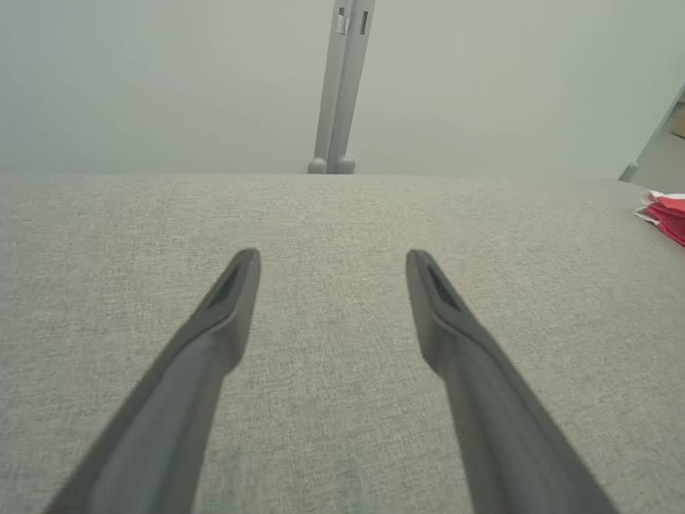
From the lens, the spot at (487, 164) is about 849 mm away.
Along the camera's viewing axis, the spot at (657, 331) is 259 mm out.
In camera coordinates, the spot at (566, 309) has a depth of 257 mm.
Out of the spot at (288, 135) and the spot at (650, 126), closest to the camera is the spot at (288, 135).
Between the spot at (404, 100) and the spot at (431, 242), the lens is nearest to the spot at (431, 242).
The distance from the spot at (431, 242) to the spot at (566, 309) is 101 mm.
